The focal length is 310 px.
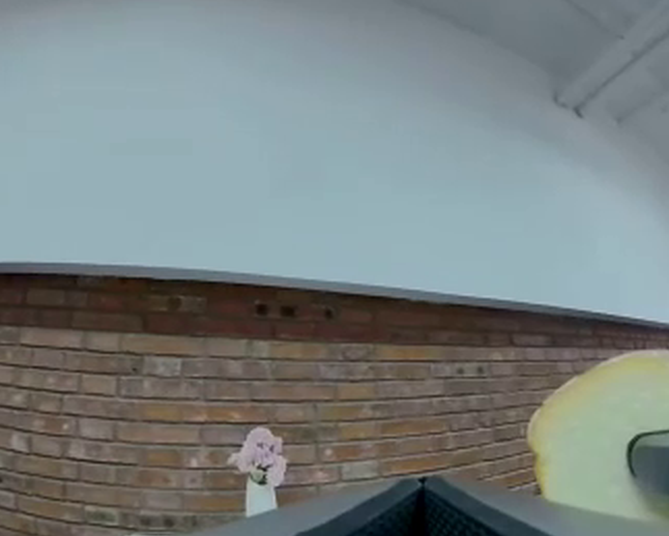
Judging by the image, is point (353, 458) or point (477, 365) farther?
point (477, 365)

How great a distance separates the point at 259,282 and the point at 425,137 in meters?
0.75

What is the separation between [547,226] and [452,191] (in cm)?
45.4

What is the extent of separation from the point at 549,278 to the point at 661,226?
1.46 m

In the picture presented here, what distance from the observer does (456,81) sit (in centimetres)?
126.6

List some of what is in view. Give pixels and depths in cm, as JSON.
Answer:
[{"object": "bread", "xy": [616, 433], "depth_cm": 9.2}]

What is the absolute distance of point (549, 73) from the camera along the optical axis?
1592 millimetres

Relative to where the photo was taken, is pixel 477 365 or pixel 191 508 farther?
pixel 477 365

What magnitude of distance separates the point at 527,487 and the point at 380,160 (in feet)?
4.09

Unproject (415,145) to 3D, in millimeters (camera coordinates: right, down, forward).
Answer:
(258, -428, 1050)

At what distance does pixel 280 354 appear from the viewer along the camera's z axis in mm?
852

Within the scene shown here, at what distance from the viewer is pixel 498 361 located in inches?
37.40

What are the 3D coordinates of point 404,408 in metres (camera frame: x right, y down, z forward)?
(0.196, 0.415, 0.842)

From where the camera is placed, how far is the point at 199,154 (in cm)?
87.9

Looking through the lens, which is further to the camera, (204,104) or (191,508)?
(204,104)

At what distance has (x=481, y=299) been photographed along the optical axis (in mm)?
895

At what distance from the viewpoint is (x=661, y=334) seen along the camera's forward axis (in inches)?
47.68

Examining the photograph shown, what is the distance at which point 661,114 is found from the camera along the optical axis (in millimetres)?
1537
